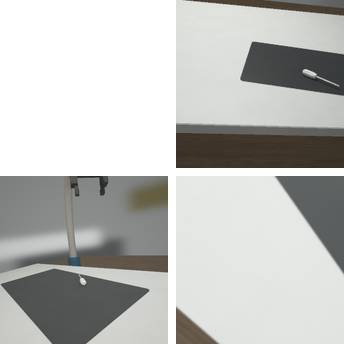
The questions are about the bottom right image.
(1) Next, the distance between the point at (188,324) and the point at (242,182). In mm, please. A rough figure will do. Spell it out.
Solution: nine hundred seventy-four millimetres
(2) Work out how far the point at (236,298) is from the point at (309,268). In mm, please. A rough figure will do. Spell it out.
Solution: sixty-seven millimetres
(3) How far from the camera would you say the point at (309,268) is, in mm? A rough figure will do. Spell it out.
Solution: three hundred seventy-three millimetres
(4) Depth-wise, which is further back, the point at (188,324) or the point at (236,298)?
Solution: the point at (188,324)
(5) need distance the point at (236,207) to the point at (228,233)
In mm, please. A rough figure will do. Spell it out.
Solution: twenty-three millimetres
